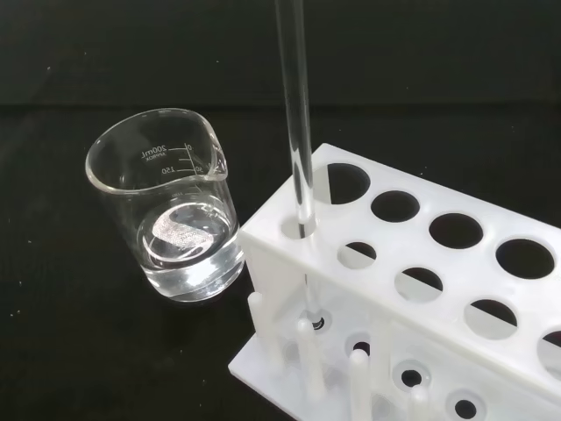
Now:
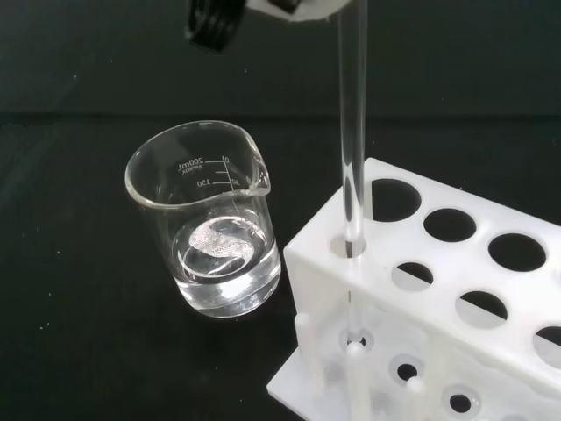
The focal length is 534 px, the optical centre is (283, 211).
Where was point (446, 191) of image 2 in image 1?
[394, 174]
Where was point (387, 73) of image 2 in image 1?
[356, 63]
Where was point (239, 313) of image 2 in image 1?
[205, 297]
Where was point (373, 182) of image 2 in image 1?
[329, 167]
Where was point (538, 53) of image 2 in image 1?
[502, 42]
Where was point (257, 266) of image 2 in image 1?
[220, 250]
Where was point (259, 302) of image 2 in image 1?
[223, 285]
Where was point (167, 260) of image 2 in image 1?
[131, 245]
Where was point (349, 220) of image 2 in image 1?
[300, 203]
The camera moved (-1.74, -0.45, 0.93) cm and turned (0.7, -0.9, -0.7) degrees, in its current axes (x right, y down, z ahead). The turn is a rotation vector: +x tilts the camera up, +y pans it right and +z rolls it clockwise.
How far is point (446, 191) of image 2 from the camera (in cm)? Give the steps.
Match in image 1: (394, 174)
Lens distortion: small
With the camera's turn undone = (394, 174) rotated by (-0.7, 0.9, 0.7) degrees = (403, 182)
Shift in x = 403 - 446 = -43 px
Pixels from centre = 403 - 283 = 120 px
Depth = (focal length × move right - pixels from centre × move ahead) / shift = (534 × (-1.74) - 120 × 0.93) / (-43) = (-929.16 - 111.6) / (-43) = -1040.76 / (-43) = 24.2 cm
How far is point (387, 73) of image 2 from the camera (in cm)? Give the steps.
Match in image 1: (356, 63)
Lens distortion: small
With the camera's turn undone = (356, 63) rotated by (-0.7, 0.9, 0.7) degrees = (366, 71)
Shift in x = 366 - 387 = -21 px
Pixels from centre = 366 - 283 = 83 px
Depth = (focal length × move right - pixels from centre × move ahead) / shift = (534 × (-1.74) - 83 × 0.93) / (-21) = (-929.16 - 77.19) / (-21) = -1006.35 / (-21) = 47.9 cm
